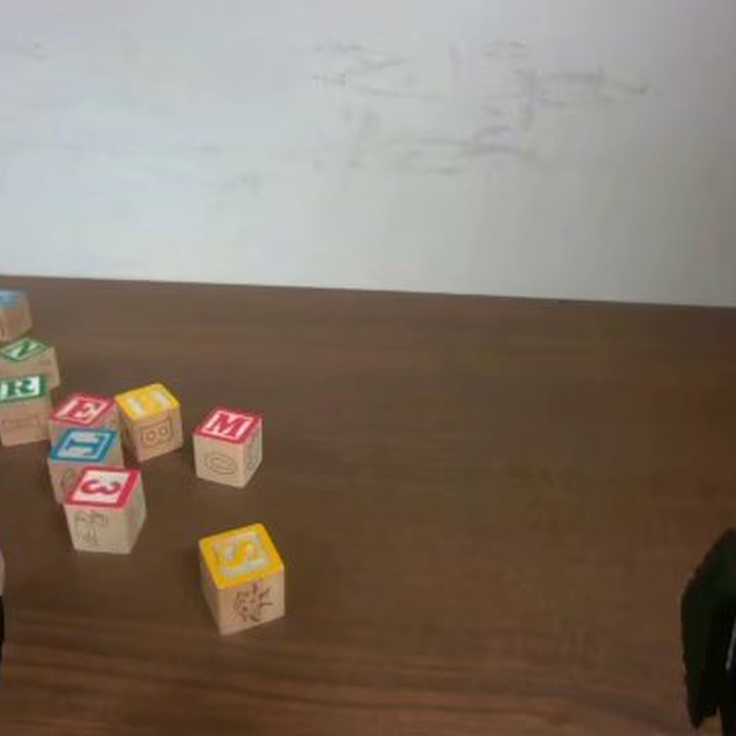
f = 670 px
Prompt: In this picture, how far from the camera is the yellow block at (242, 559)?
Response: The depth is 0.290 m.

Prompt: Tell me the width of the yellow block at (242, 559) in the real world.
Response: I'd put it at 0.030 m.

